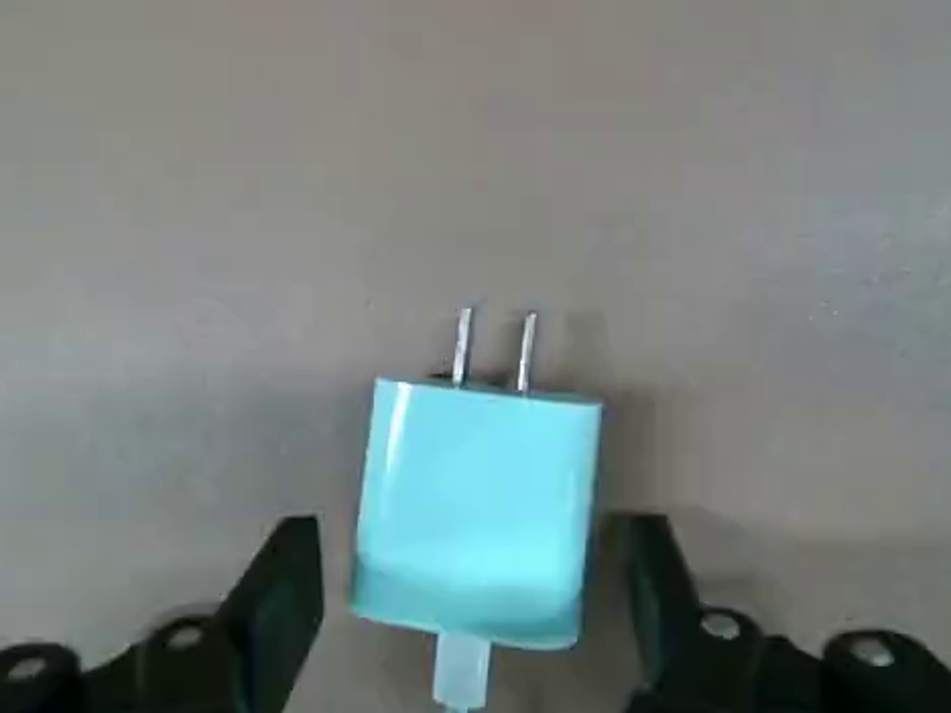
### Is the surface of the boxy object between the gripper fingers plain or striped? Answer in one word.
Plain

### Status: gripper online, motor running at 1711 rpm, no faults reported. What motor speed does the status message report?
The status message reports a motor speed of 1711 rpm.

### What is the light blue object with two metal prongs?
A USB wall charger

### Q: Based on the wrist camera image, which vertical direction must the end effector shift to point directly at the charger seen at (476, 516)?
It has to go up to point at the charger seen at (476, 516).

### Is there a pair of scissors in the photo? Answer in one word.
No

